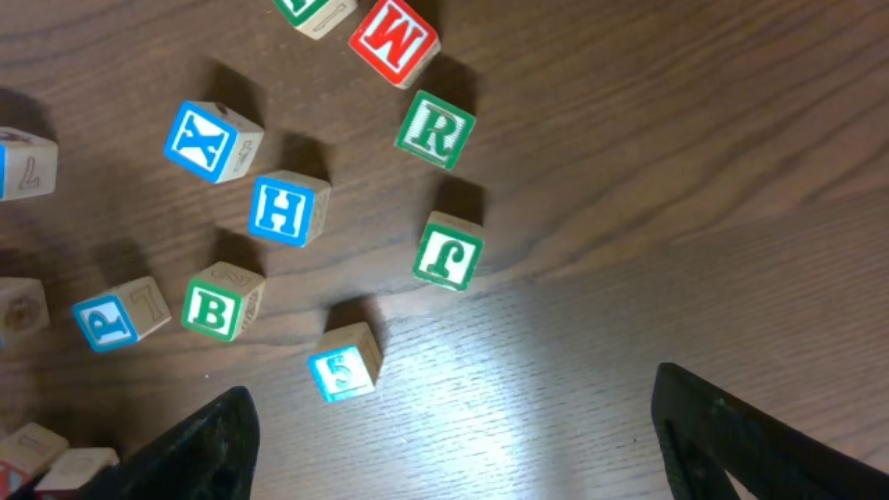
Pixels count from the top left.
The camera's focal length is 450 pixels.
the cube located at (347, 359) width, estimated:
1.6 in
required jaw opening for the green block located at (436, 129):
1.2 in
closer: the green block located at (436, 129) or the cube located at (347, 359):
the green block
